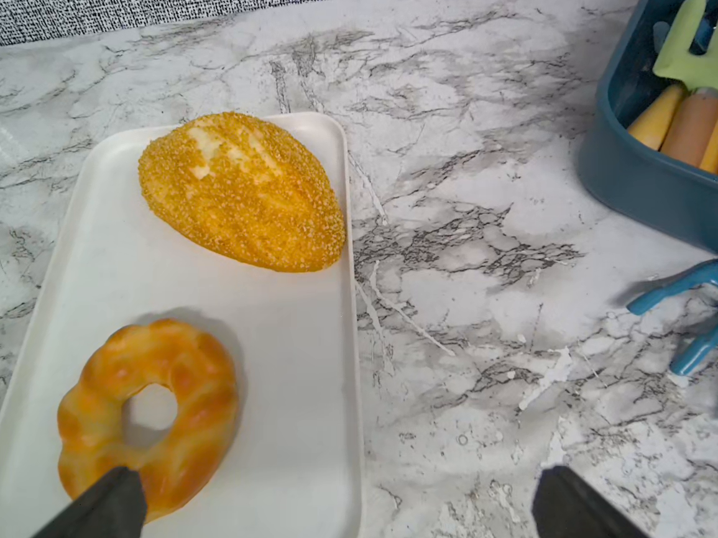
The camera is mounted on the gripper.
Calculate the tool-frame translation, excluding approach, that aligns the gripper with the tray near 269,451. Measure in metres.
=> left by 0.035 m, then down by 0.116 m
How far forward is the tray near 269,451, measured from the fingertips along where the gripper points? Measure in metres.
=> 0.102 m
